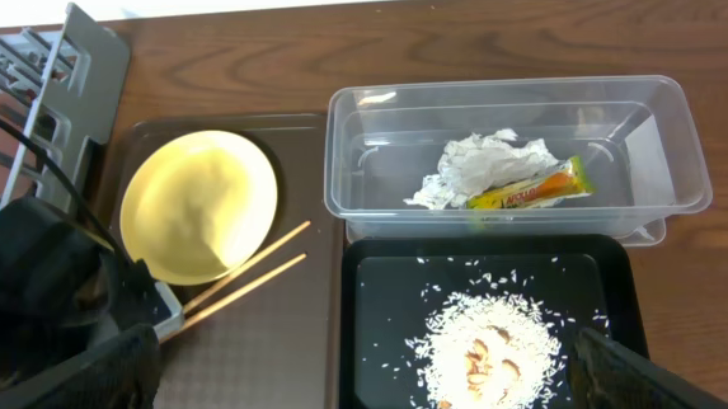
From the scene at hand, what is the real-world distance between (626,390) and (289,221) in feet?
1.35

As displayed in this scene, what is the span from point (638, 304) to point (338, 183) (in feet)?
0.94

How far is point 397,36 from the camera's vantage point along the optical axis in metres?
0.55

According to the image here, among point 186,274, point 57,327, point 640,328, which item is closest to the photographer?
point 57,327

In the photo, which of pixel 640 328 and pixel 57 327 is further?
pixel 640 328

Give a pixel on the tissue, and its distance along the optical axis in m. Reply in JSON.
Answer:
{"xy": [483, 163], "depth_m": 0.442}

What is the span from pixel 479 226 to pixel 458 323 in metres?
0.10

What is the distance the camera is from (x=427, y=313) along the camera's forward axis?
0.42m

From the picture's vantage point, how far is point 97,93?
0.52 m

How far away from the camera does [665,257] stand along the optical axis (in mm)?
415

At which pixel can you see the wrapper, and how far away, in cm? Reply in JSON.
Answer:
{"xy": [529, 186], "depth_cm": 43.0}

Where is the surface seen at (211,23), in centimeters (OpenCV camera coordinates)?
(-21.7, -25.8, 58.6)

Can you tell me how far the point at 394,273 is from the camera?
0.43 m

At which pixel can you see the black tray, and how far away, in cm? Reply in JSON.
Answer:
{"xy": [375, 277], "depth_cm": 43.4}

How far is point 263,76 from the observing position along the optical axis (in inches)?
21.36

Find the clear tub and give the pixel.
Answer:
(375,125)

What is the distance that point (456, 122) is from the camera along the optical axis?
1.450ft

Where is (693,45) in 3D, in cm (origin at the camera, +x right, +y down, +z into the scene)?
(39.5, -19.1, 49.9)

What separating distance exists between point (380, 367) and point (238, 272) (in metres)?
0.18

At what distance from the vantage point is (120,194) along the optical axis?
0.50 m

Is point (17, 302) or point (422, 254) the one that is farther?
point (422, 254)
